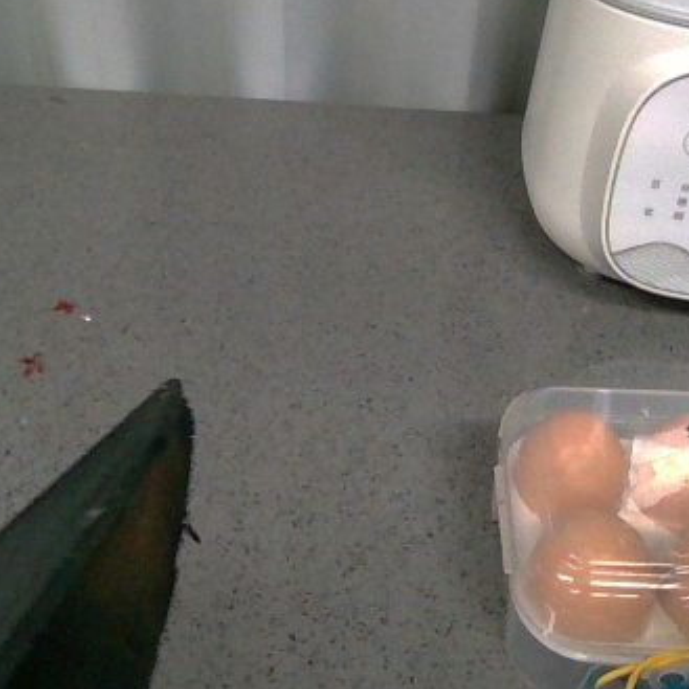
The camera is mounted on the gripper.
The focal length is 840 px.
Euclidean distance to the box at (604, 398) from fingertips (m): 0.235
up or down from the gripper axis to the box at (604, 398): down
